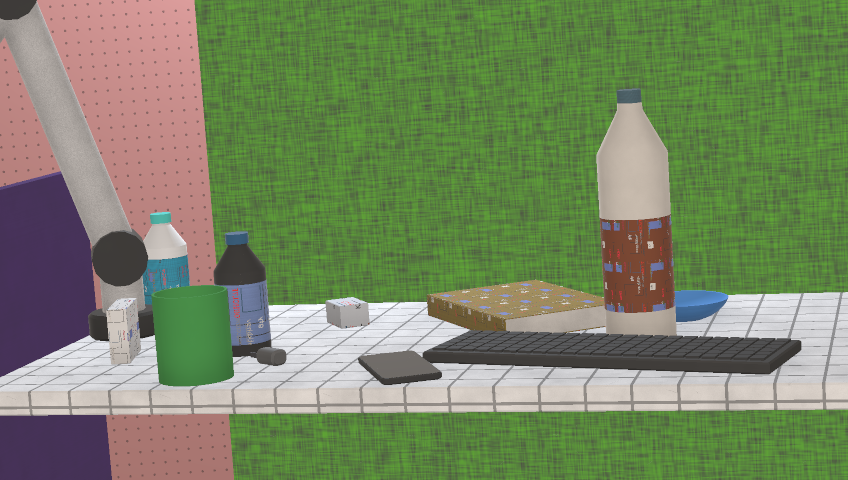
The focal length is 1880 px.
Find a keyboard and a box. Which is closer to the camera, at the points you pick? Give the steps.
Keyboard: at (617, 351), depth ≈ 219.4 cm
Box: at (347, 312), depth ≈ 255.3 cm
Comparison: 219.4 < 255.3
Closer to the camera: keyboard
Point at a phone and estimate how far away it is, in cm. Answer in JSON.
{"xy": [399, 367], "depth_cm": 223.0}
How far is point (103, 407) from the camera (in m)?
2.25
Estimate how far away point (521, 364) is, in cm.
222.9
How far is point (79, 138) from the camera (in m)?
2.55
